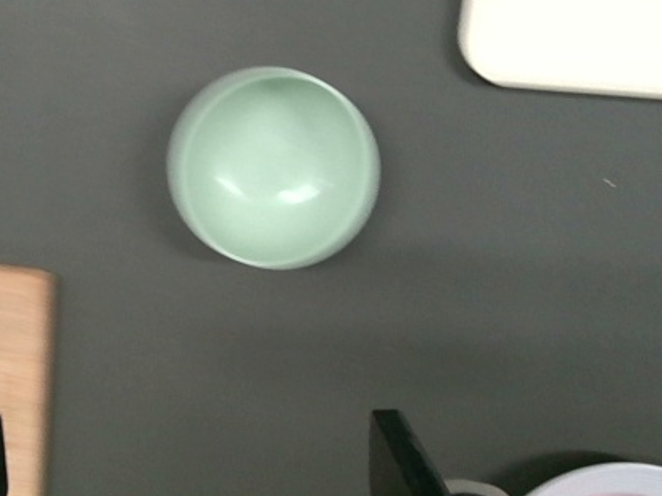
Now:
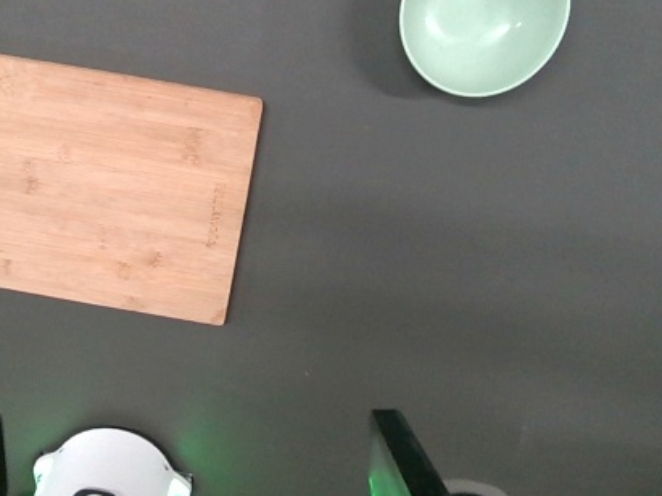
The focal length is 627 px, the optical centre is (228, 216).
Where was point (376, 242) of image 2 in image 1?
[205, 429]
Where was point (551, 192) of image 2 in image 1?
[404, 360]
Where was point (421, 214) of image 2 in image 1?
[254, 395]
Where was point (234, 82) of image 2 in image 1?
[15, 254]
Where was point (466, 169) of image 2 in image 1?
[300, 340]
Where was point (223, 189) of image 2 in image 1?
[12, 379]
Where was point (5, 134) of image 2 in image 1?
out of view
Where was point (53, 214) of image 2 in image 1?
out of view
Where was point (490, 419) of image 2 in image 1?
out of view
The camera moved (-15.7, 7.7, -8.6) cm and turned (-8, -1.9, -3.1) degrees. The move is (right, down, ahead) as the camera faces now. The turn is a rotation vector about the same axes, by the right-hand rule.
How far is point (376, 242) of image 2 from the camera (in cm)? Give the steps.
Match in image 1: (205, 429)
Lens distortion: small
Without the rotation = (205, 429) rotated by (8, 1.9, 3.1) degrees = (218, 334)
Disparity in x = 218 − 376 = -158 px
Pixels from centre = 218 − 228 = -10 px
Depth = (focal length × move right − pixels from centre × move ahead) / disparity = (627 × (-15.7) − (-10) × (-8.6)) / (-158) = (-9843.9 − 86) / (-158) = -9929.9 / (-158) = 62.8 cm
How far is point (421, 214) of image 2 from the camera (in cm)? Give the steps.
Match in image 1: (254, 395)
Lens distortion: small
Without the rotation = (254, 395) rotated by (8, 1.9, 3.1) degrees = (267, 305)
Disparity in x = 267 − 421 = -154 px
Pixels from centre = 267 − 228 = 39 px
Depth = (focal length × move right − pixels from centre × move ahead) / disparity = (627 × (-15.7) − 39 × (-8.6)) / (-154) = (-9843.9 − (-335.4)) / (-154) = -9508.5 / (-154) = 61.7 cm
